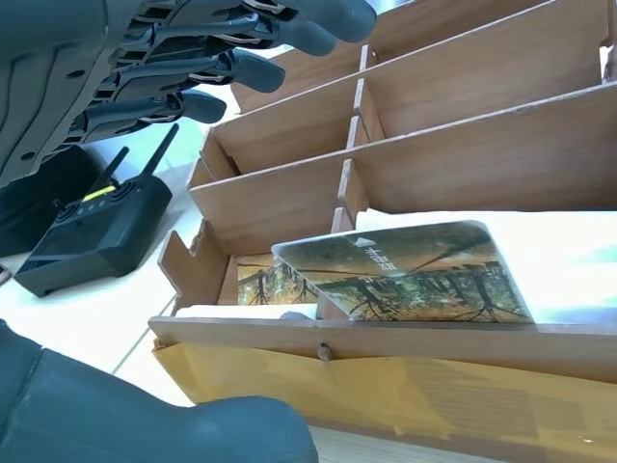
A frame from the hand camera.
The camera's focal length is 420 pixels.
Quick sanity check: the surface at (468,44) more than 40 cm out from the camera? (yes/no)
no

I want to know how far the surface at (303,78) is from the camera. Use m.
0.250

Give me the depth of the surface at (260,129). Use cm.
24.4

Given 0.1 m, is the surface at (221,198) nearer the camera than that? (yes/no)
no

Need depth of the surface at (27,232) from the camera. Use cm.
63.9

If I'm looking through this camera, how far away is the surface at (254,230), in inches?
9.2

